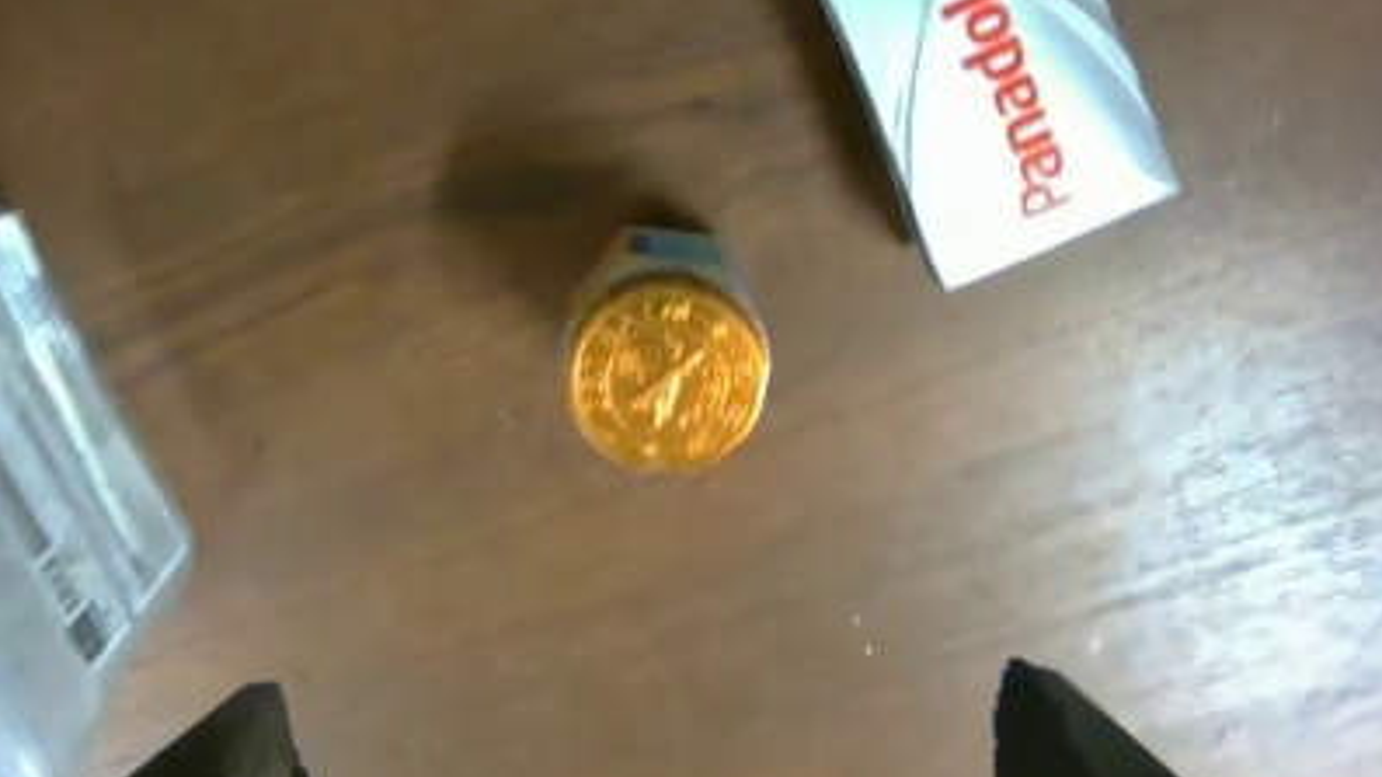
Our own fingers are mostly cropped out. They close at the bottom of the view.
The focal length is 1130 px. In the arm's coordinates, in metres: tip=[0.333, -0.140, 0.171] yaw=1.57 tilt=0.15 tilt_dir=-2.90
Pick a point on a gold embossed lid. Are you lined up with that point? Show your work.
Gold embossed lid: at (666, 350)
Going straight down, the gripper lands at: (627, 324)
Gap right in the picture ≈ 0.008 m
Gap up in the picture ≈ -0.004 m
Picture right, in the arm's axes = (cos(yaw), sin(yaw)) = (cos(1.57), sin(1.57)) = (0.001, 1.000)
Picture up, in the arm's axes = (-sin(yaw), cos(yaw)) = (-1.000, 0.001)
Move = gap right × picture right + gap up × picture up = 0.008 × (0.001, 1.000) + (-0.004) × (-1.000, 0.001) = (0.004, 0.008) m
Goal = tip + move = (0.333, -0.140) + (0.004, 0.008) = (0.337, -0.132) m
Distance to move = √(0.004² + 0.008²) = 0.009 m
Lined up (within 0.02 m)? 0.009 < 0.02, so yes
